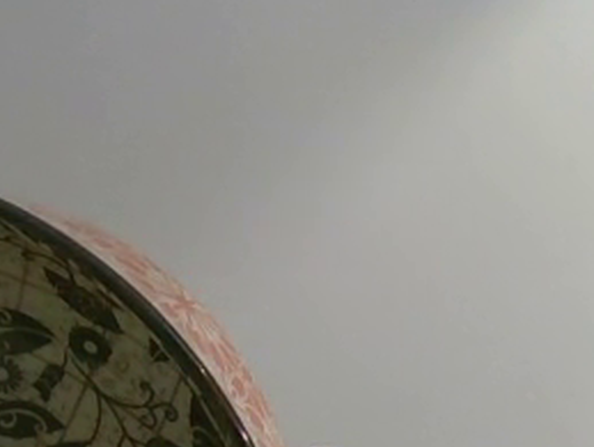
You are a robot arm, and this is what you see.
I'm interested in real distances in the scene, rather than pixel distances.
how far is it the spot at pixel [340, 182] to the spot at pixel [524, 246] Answer: Approx. 15.3 cm.
distance camera the spot at pixel [542, 14] Answer: Approx. 68.7 cm.
Report the depth value at the spot at pixel [209, 397]. Answer: Approx. 11.6 cm.
Give me the depth of the spot at pixel [544, 129]. Answer: Approx. 67.8 cm.
What depth would a depth sensor at the camera report for the spot at pixel [413, 115]? Answer: Approx. 64.0 cm.
does the spot at pixel [524, 246] sit further than 30 cm away from the lens
Write 1 for yes and 0 for no. Answer: 1
